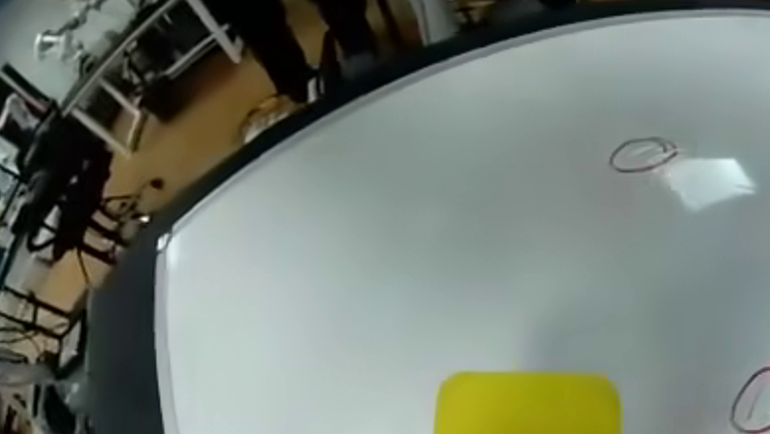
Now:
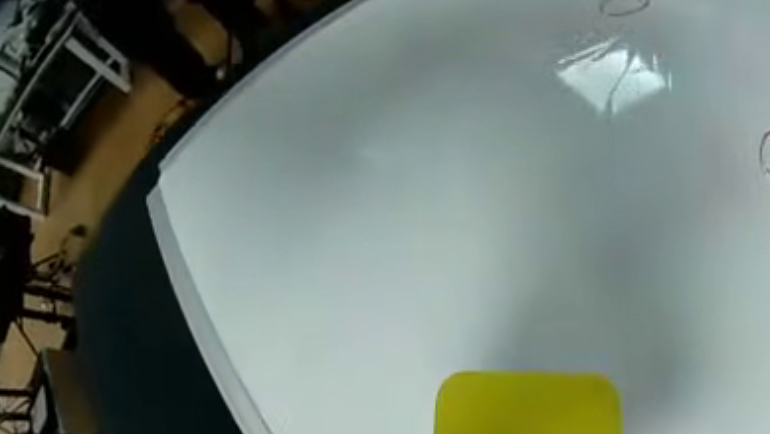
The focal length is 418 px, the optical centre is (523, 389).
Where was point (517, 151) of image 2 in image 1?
[441, 361]
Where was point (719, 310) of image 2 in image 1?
out of view
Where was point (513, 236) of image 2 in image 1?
out of view
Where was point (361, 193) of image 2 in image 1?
[298, 358]
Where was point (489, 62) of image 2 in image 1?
[455, 226]
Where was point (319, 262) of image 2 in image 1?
[255, 415]
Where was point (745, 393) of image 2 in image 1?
out of view
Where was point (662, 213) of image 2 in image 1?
out of view
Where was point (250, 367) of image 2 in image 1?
out of view
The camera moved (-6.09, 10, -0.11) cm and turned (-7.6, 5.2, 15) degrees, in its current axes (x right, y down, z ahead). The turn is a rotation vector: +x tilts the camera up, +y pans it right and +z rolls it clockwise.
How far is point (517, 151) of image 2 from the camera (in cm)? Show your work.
Match in image 1: (441, 361)
Lens distortion: too large to triangulate
Depth ≈ 19.7 cm
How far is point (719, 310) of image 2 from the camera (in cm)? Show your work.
Match in image 1: out of view, so can't triangulate
Depth ≈ 19.2 cm
